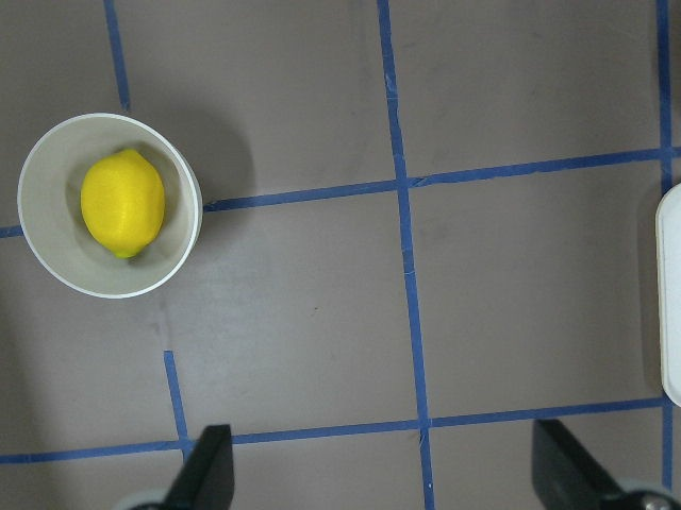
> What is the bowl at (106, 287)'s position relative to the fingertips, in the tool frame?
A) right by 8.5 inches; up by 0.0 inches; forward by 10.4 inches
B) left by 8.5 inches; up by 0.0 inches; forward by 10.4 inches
B
